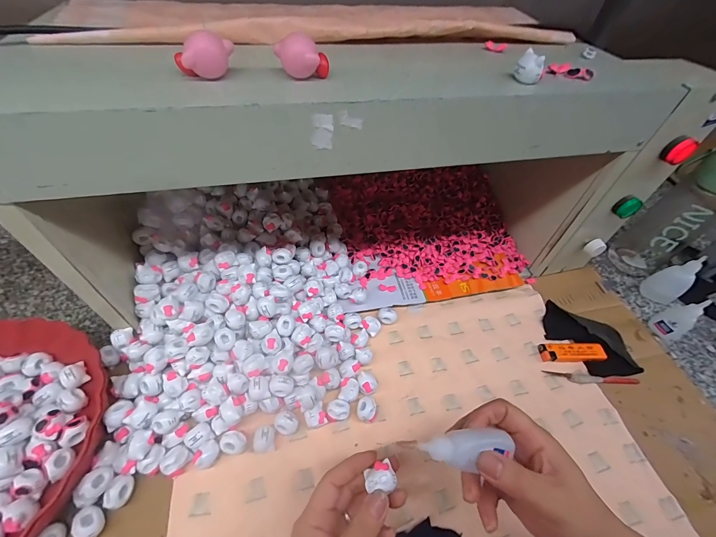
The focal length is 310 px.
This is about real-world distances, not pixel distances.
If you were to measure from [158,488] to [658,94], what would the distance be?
23.78 inches

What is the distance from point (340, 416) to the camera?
1.097 feet

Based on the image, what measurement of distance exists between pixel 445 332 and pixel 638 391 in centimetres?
23.7

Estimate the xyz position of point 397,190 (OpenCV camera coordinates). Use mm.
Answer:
(73, -146, 577)

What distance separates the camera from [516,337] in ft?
1.38

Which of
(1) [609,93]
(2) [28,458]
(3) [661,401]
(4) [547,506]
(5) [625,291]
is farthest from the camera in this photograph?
(5) [625,291]

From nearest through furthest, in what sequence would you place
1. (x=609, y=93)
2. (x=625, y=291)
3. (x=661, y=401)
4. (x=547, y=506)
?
(x=547, y=506) < (x=609, y=93) < (x=661, y=401) < (x=625, y=291)

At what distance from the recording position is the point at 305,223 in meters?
0.50

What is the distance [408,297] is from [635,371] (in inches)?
11.65

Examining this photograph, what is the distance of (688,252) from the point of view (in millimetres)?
521

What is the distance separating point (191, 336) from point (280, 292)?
10.3 centimetres

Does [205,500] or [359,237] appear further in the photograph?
[359,237]

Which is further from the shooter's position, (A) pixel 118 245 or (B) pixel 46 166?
(A) pixel 118 245

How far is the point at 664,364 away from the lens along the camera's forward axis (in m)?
0.41

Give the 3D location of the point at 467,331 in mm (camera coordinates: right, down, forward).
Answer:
(149, 87, 422)

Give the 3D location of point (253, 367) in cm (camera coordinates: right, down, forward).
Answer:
(-11.0, 10.4, 32.6)

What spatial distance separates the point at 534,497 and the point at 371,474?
117mm

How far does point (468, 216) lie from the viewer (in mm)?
512

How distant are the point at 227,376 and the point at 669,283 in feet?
2.03

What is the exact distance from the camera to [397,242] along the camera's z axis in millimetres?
494

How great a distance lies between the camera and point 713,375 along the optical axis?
0.40m

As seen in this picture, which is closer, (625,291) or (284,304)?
(284,304)

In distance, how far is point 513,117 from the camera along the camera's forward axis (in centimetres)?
26.6
